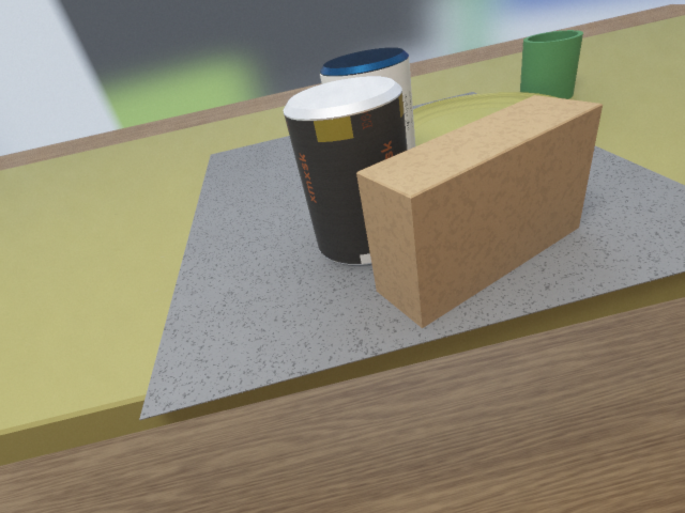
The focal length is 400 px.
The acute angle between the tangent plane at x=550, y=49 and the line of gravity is 1°.
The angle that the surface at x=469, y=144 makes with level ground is 0°.
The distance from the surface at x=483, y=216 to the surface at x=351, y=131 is 8.5 cm.
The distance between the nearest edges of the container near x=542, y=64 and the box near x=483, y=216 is 25.2 cm.
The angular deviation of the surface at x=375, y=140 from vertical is 0°.
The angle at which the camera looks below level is 35°.
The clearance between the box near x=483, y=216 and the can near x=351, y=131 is 1.8 cm.
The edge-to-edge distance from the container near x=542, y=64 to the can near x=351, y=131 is 29.3 cm.
